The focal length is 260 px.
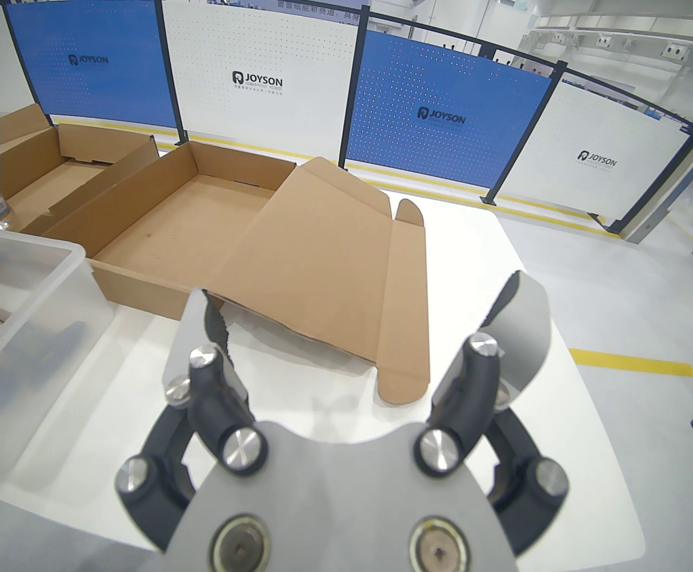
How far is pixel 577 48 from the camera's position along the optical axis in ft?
7.381

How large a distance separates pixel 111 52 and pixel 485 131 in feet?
10.263

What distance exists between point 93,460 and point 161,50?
2.813 m

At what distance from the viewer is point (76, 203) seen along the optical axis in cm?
33.2

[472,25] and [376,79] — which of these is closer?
[376,79]

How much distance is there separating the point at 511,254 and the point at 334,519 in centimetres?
56.2

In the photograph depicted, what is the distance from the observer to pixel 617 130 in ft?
6.340

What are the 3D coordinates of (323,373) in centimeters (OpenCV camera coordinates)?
(-2.5, 10.8, 28.5)

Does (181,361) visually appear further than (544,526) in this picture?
Yes

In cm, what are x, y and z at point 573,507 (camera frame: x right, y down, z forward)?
(22.4, 22.9, 22.8)

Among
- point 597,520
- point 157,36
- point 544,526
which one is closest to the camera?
point 544,526

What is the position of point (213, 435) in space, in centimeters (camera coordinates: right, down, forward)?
(-3.4, 4.1, 6.4)

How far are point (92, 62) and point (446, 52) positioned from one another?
2.853 metres

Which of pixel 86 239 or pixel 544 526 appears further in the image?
pixel 86 239

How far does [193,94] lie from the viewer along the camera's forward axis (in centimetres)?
207.9

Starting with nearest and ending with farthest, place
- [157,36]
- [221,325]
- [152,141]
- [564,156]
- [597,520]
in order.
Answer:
1. [221,325]
2. [597,520]
3. [152,141]
4. [157,36]
5. [564,156]

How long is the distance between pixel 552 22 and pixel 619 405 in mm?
3400

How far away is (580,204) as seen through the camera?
2.431m

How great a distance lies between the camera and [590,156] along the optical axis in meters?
2.109

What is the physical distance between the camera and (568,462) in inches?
10.09

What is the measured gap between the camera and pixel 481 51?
181.5 cm

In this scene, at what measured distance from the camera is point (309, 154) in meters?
2.386

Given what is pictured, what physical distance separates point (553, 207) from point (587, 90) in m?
1.094
